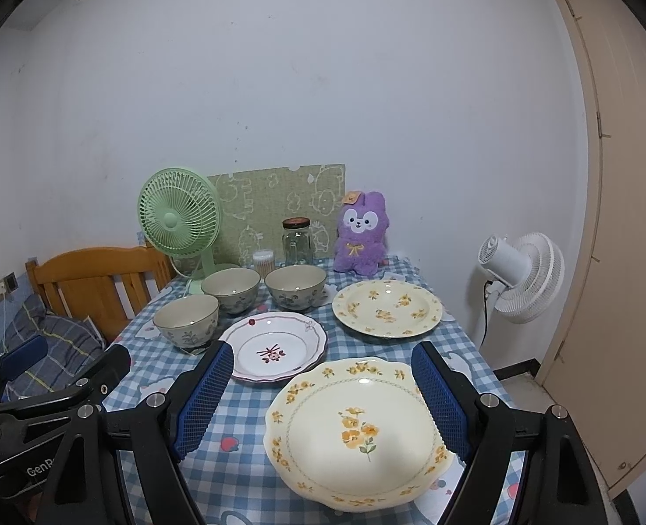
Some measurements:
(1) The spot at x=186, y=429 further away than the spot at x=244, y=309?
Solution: nope
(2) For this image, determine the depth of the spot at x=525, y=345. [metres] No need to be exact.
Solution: 1.01 meters
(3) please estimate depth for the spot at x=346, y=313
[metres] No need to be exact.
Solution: 0.46 meters
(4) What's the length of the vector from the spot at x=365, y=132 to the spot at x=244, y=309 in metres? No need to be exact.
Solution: 0.55 meters
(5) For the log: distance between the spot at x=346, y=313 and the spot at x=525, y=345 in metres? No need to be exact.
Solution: 1.14 meters
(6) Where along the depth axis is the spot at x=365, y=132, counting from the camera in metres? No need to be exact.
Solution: 0.68 meters
